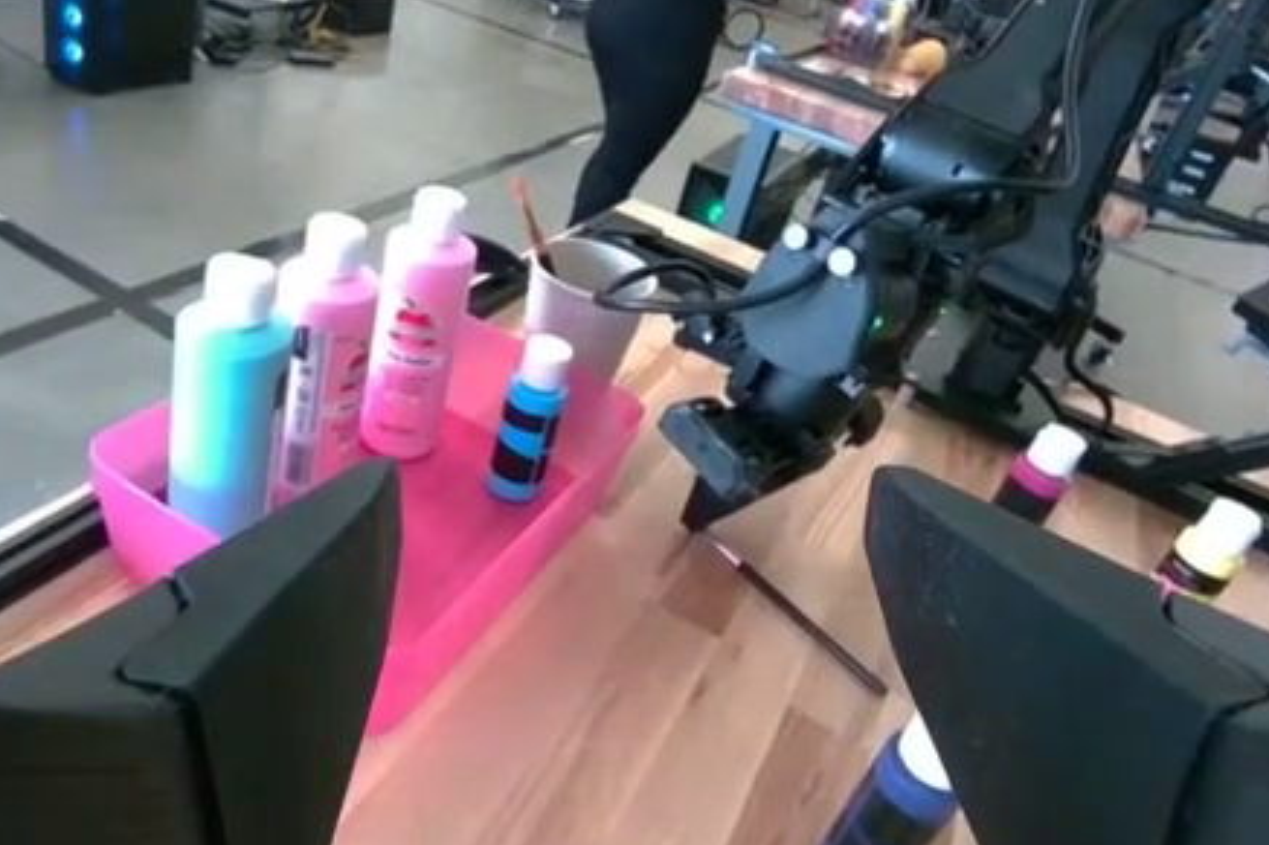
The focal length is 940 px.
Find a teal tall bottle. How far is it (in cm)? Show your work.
Pixel: (233, 338)
Edges: (172, 391), (282, 397)
Size in pixels = √((282 - 172)² + (397 - 391)²) = 110 px
Actual size ≈ 4.6 cm
Distance = focal length · actual size / size in pixels = 940 · 4.6 / 110 = 39.3 cm
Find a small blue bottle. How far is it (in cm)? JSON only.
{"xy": [535, 393], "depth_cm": 52.3}
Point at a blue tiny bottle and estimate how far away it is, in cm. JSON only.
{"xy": [904, 805], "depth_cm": 35.8}
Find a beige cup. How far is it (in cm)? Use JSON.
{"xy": [593, 262], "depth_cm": 63.0}
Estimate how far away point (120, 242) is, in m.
2.468
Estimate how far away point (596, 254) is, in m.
0.631
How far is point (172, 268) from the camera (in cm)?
240.9
